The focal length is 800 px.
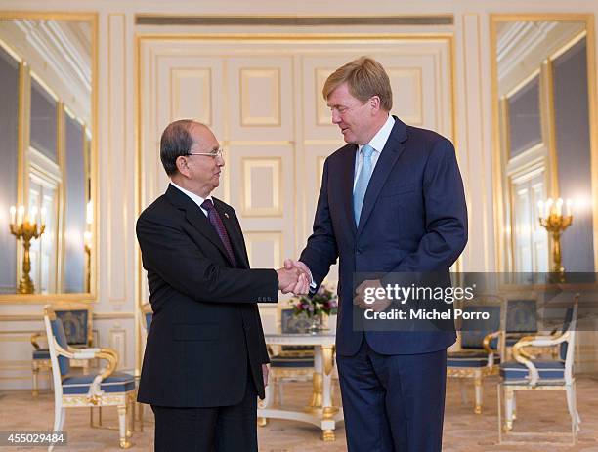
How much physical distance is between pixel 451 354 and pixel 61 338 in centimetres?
308

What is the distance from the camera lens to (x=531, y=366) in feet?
17.0

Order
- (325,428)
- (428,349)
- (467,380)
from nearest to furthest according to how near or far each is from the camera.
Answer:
(428,349) → (325,428) → (467,380)

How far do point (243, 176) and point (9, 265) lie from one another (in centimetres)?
246

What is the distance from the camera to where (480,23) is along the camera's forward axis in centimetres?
812

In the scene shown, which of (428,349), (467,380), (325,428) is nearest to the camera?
(428,349)

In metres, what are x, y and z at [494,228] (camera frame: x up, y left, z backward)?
(-0.03, -1.97, -8.02)

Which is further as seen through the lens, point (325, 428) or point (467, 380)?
point (467, 380)

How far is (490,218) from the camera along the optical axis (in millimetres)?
8055

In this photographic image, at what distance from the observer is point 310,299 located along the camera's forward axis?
573cm

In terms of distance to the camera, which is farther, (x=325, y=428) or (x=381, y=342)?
(x=325, y=428)

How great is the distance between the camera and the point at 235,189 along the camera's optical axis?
8.02m

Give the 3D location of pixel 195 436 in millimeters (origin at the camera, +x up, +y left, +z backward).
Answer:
(-636, 311, -2404)

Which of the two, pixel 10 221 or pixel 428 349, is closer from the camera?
pixel 428 349

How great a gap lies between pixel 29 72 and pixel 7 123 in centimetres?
57

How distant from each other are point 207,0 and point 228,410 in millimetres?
6257

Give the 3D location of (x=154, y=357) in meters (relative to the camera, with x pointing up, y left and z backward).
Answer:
(-0.40, 0.44, -2.45)

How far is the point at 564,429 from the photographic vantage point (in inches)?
215

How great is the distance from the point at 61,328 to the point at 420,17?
4912 millimetres

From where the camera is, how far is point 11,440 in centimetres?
536

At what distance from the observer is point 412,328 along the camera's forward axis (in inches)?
89.2

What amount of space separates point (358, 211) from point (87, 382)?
10.6 feet

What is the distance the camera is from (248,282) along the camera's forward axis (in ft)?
8.06
